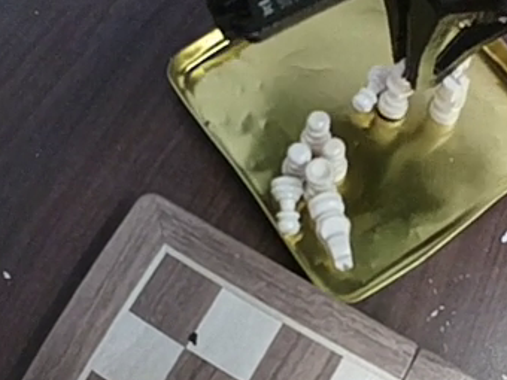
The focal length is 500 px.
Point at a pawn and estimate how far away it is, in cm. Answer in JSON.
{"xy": [315, 134], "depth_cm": 24.2}
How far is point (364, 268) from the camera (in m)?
0.247
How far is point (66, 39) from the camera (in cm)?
28.7
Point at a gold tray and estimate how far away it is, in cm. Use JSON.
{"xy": [424, 179], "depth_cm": 26.7}
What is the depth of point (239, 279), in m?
0.215
